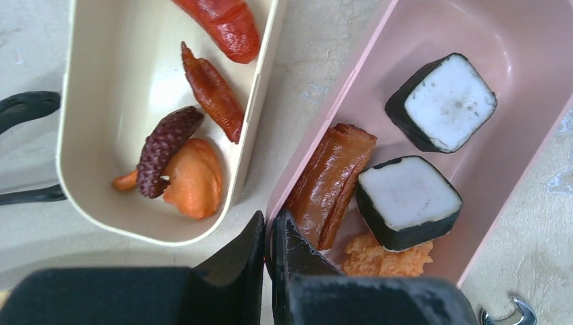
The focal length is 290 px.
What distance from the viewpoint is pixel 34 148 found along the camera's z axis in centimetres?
20.9

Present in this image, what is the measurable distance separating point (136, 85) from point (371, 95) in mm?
153

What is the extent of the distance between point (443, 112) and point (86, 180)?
20.5 centimetres

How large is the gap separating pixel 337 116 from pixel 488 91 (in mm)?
75

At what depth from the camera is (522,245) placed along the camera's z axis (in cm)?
19.8

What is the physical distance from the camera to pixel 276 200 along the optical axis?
0.444 ft

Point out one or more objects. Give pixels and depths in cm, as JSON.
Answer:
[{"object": "tray", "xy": [101, 67], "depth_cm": 16.8}]

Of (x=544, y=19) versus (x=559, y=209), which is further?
(x=559, y=209)

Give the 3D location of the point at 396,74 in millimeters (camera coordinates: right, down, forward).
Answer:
(59, -51, 163)

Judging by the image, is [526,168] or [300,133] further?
[300,133]

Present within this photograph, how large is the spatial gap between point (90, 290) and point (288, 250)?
0.066 metres

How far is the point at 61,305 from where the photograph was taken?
0.031 meters

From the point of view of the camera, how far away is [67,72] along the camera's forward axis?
0.151 m

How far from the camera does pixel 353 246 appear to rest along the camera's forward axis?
0.159 m

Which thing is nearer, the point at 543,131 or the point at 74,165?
the point at 543,131

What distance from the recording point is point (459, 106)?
0.145 metres

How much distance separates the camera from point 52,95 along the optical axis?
191 mm

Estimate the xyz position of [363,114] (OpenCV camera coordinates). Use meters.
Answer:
(0.041, -0.029, 0.164)
